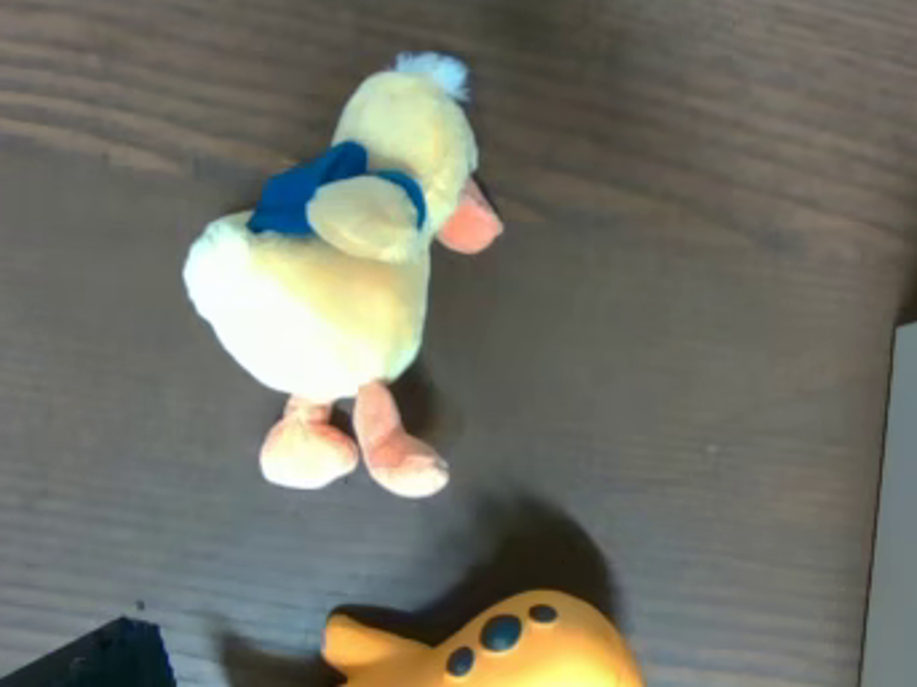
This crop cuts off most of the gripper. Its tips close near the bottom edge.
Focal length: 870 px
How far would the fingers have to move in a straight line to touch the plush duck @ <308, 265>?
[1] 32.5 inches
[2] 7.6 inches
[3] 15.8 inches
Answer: [2] 7.6 inches
